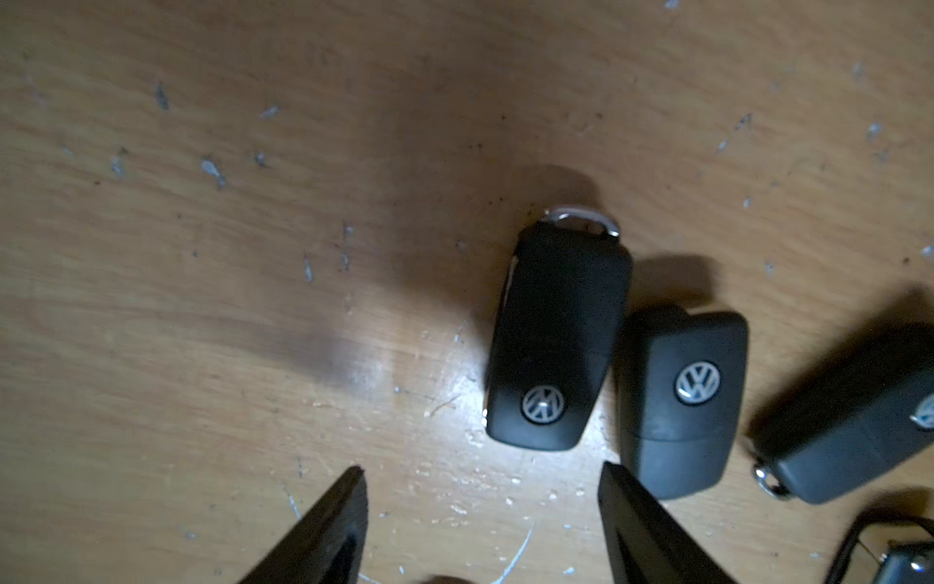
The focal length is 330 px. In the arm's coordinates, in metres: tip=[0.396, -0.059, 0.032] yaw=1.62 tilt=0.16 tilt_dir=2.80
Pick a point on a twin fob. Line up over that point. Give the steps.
Twin fob: pixel (682, 399)
Spot straight below the gripper: (474, 425)
Gap right in the picture ≈ 0.060 m
Gap up in the picture ≈ 0.020 m
Picture right, in the arm's axes = (cos(yaw), sin(yaw)) = (cos(1.62), sin(1.62)) = (-0.049, 0.999)
Picture up, in the arm's axes = (-sin(yaw), cos(yaw)) = (-0.999, -0.049)
Move = gap right × picture right + gap up × picture up = 0.060 × (-0.049, 0.999) + 0.020 × (-0.999, -0.049) = (-0.023, 0.059) m
Goal = tip + move = (0.396, -0.059) + (-0.023, 0.059) = (0.373, 0.000) m
Length of the move = √((-0.023)² + 0.059²) = 0.063 m
Already lined up (within 0.02 m)? 0.063 ≥ 0.02, so no
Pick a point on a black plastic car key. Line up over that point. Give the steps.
Black plastic car key: pixel (556, 334)
Spot straight below the gripper: (474, 425)
Gap right in the picture ≈ 0.021 m
Gap up in the picture ≈ 0.041 m
Picture right, in the arm's axes = (cos(yaw), sin(yaw)) = (cos(1.62), sin(1.62)) = (-0.049, 0.999)
Picture up, in the arm's axes = (-sin(yaw), cos(yaw)) = (-0.999, -0.049)
Move = gap right × picture right + gap up × picture up = 0.021 × (-0.049, 0.999) + 0.041 × (-0.999, -0.049) = (-0.042, 0.019) m
Goal = tip + move = (0.396, -0.059) + (-0.042, 0.019) = (0.354, -0.040) m
Length of the move = √((-0.042)² + 0.019²) = 0.046 m
Already lined up (within 0.02 m)? 0.046 ≥ 0.02, so no
